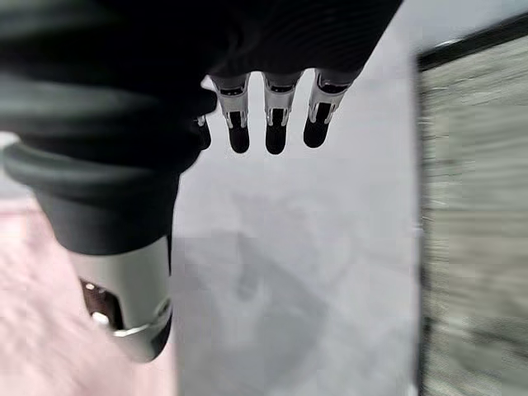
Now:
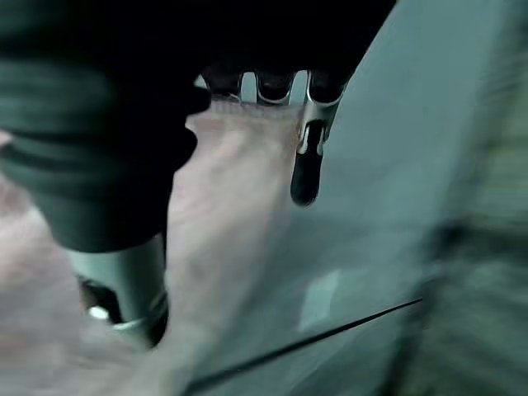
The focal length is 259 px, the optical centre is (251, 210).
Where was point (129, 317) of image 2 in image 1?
on the gripper
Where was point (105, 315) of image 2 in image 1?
on the gripper
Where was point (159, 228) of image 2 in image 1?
on the gripper
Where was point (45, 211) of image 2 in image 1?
on the gripper
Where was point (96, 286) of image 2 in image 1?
on the gripper
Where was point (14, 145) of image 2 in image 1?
on the gripper
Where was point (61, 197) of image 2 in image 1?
on the gripper
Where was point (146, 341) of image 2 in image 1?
on the gripper
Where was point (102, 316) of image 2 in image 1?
on the gripper
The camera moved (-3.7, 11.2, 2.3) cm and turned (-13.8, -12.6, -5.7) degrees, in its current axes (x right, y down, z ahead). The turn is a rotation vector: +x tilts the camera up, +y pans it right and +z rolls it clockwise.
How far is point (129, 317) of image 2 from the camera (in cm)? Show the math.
Same point in image 1: it moves with the camera, so can't triangulate
Depth by eye ≈ 7.9 cm
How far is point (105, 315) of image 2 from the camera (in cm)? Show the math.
Same point in image 1: it moves with the camera, so can't triangulate
Depth by eye ≈ 7.8 cm
